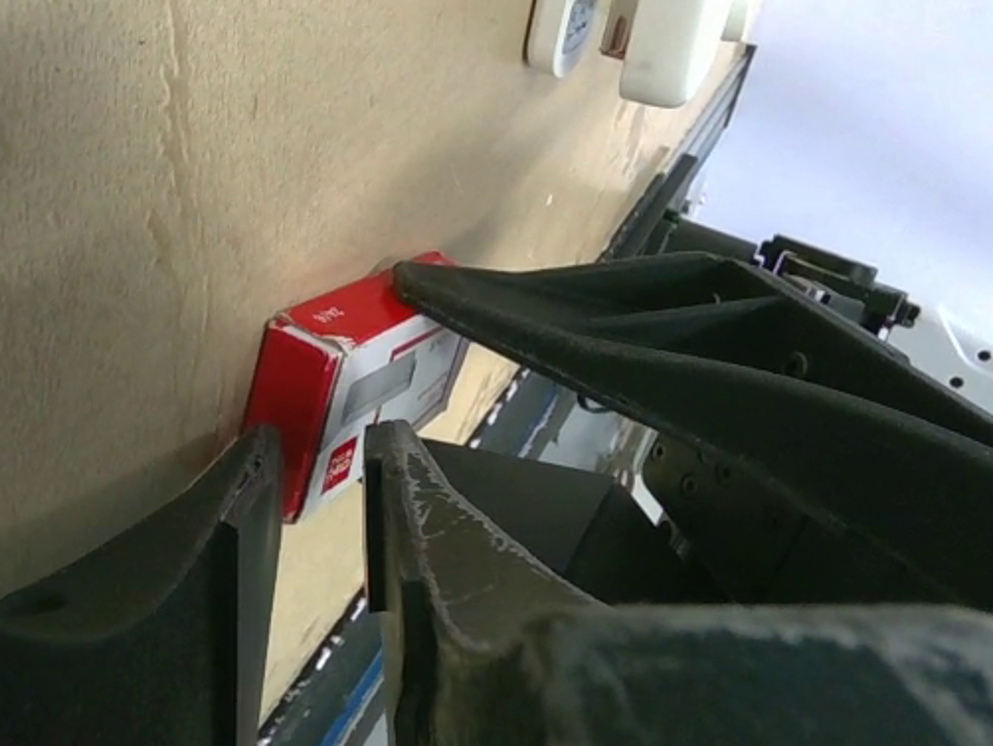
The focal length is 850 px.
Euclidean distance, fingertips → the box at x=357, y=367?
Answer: 1.4 cm
